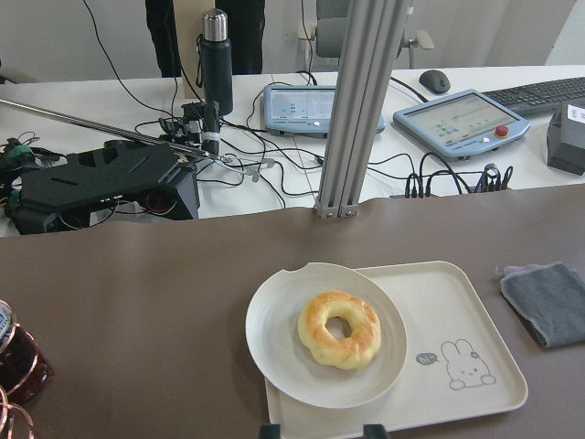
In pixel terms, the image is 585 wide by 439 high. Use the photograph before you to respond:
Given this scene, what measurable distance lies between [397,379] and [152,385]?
0.826 ft

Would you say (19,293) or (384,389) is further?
(19,293)

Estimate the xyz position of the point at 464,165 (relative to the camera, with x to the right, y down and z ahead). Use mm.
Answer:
(359, -117, 889)

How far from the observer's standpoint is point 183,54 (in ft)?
2.906

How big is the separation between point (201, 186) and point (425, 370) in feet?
1.691

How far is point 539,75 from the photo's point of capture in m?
1.215

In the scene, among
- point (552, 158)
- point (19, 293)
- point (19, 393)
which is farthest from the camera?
point (552, 158)

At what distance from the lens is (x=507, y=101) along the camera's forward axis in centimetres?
105.1

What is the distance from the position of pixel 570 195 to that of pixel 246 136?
2.043 ft

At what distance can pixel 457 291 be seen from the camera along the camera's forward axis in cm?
54.4

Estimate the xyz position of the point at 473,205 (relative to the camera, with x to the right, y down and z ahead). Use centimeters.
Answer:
(28.4, -2.6, 67.0)

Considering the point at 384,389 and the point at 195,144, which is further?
the point at 195,144

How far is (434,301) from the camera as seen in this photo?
532 mm

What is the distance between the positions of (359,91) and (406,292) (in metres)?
0.256

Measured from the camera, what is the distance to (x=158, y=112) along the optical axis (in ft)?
3.110

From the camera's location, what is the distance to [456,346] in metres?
0.489

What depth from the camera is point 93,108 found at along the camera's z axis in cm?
95.2

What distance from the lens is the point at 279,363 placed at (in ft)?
1.484

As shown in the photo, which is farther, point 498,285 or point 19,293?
point 498,285

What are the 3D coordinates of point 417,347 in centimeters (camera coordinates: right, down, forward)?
(14.2, 14.3, 48.5)

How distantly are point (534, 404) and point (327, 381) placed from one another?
0.713 feet

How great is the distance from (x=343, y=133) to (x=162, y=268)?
286 mm

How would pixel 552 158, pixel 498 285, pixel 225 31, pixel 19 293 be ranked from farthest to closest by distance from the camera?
pixel 552 158 > pixel 225 31 > pixel 498 285 > pixel 19 293
